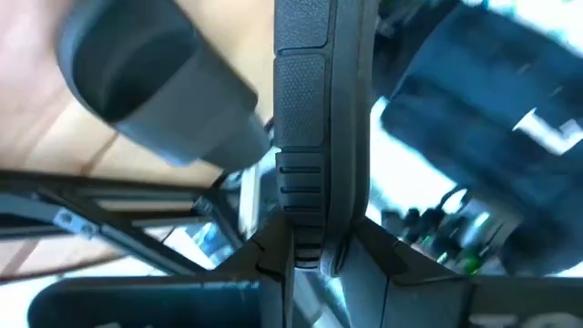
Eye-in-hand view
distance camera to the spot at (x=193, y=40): 22.9 cm
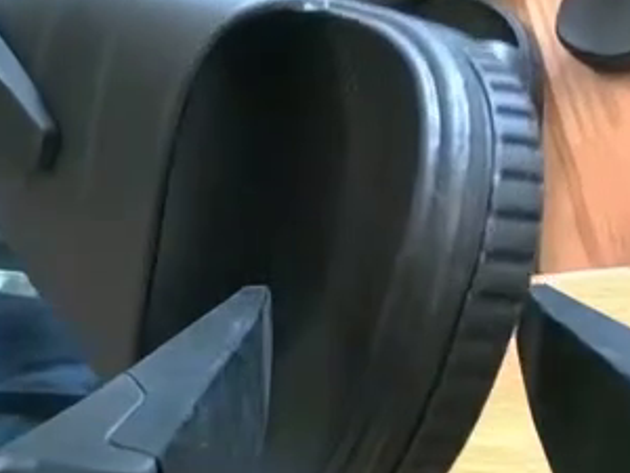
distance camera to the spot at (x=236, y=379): 8.3 cm
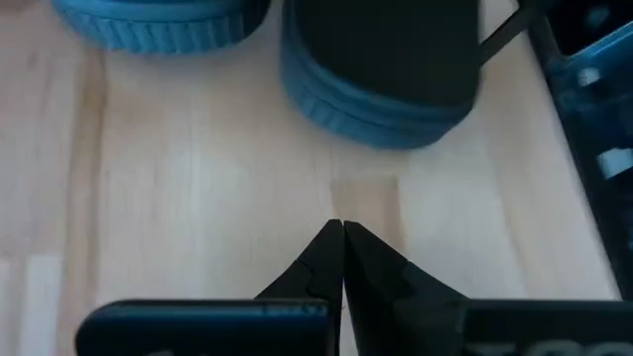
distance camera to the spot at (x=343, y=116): 12.0 cm
